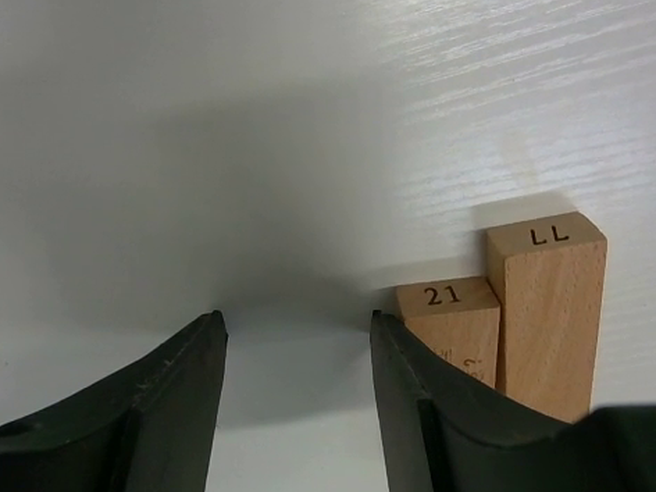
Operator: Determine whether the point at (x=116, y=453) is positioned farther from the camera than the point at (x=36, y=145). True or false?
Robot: false
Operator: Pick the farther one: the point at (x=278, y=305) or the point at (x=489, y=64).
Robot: the point at (x=278, y=305)
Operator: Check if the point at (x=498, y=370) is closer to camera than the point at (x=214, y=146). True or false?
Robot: false
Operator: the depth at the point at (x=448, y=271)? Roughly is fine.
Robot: 144 mm
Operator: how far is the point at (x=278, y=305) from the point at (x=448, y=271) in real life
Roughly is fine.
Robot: 46 mm
